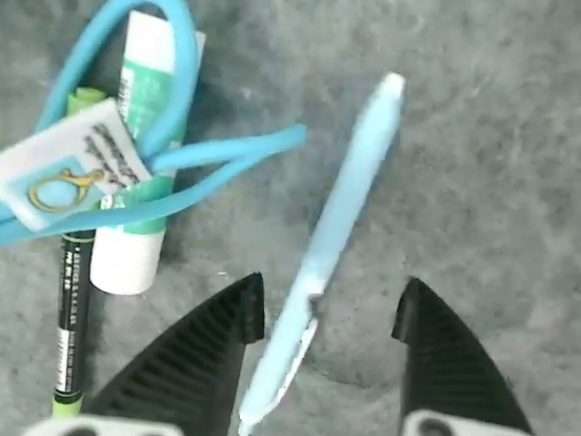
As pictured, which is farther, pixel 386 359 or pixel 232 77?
pixel 386 359

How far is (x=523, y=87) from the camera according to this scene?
0.435ft

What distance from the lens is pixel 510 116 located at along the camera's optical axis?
0.444 feet

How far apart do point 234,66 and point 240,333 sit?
0.080 metres

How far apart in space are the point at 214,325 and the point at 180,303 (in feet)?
0.188

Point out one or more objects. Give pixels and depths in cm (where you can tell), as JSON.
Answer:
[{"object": "light blue pen", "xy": [336, 230], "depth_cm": 14.4}, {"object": "green marker", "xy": [70, 316], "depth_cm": 15.4}, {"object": "glue stick", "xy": [136, 192]}, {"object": "white tag", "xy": [74, 168]}]

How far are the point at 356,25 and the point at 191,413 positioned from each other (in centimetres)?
11.3

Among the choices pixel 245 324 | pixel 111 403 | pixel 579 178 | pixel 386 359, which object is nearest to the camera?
pixel 111 403

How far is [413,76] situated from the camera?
0.437 feet

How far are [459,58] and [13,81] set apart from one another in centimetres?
13.9

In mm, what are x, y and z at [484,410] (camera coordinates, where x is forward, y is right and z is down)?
(80, 37, 36)

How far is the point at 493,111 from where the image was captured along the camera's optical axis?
0.444 ft

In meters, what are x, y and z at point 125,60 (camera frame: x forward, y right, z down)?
(0.122, -0.046, -0.044)

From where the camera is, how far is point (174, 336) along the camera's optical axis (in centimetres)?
10.2

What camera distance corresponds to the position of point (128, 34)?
121 mm

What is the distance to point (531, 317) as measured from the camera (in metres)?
0.157

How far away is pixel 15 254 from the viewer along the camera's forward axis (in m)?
0.158

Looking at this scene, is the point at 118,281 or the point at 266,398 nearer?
the point at 118,281
